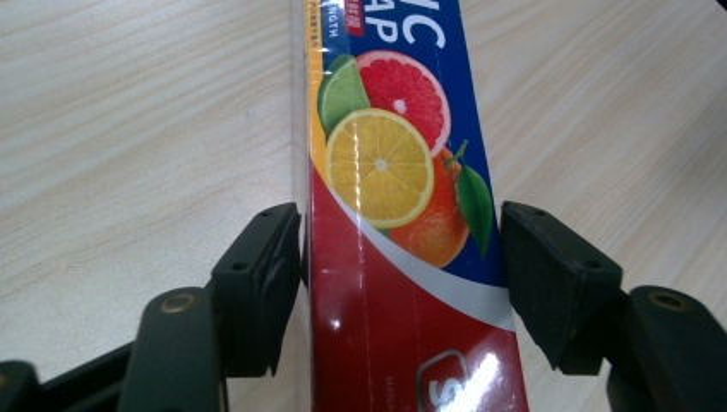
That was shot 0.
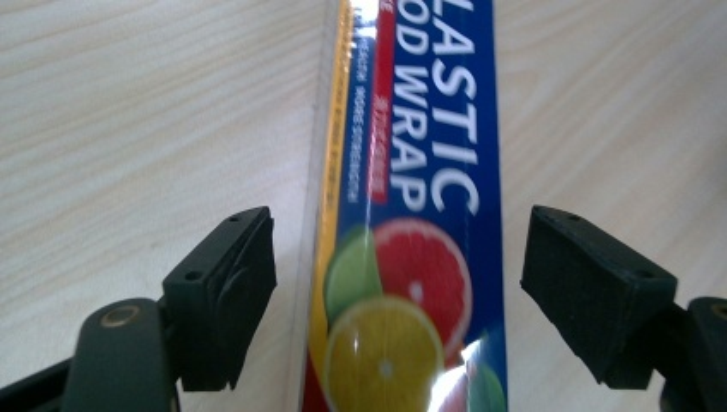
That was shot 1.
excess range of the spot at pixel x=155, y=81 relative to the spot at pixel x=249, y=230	6.0 centimetres.
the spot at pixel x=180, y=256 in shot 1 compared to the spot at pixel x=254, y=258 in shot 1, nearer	The spot at pixel x=254, y=258 in shot 1.
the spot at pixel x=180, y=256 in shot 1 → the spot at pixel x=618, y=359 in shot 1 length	12.9 centimetres.
